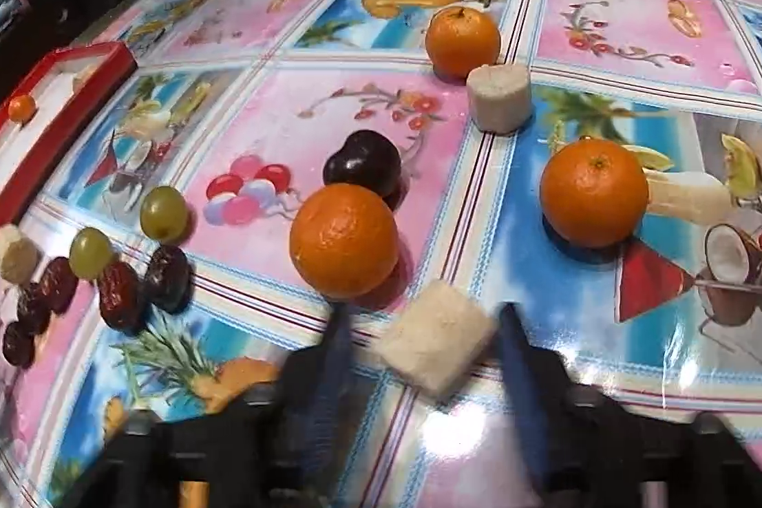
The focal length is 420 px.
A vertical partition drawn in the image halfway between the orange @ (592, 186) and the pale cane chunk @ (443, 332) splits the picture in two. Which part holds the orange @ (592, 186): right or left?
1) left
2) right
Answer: 2) right
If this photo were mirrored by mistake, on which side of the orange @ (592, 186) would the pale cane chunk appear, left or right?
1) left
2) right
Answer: 2) right
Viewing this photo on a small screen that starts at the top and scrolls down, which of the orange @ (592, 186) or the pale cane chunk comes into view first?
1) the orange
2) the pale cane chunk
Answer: 1) the orange
